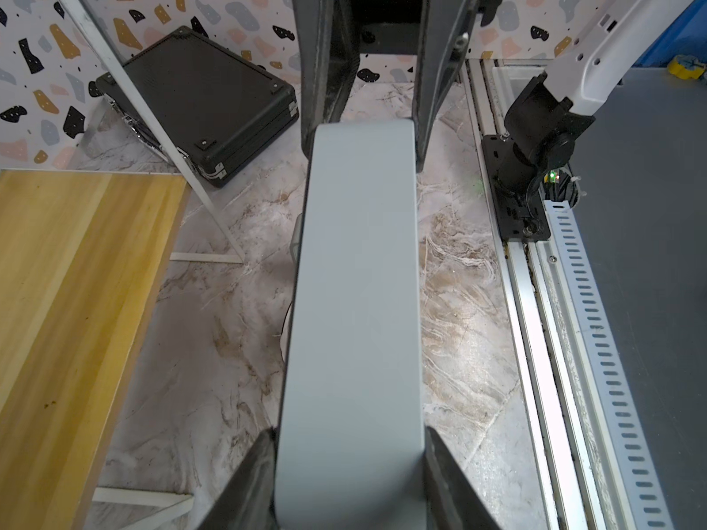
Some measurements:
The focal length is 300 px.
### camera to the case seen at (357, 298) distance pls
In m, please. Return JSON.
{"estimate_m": 0.090}

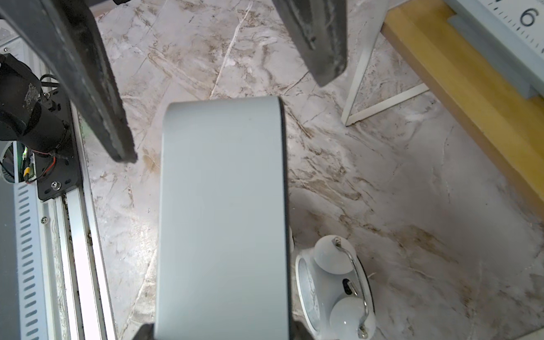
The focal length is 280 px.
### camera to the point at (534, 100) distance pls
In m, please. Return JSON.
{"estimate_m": 0.237}

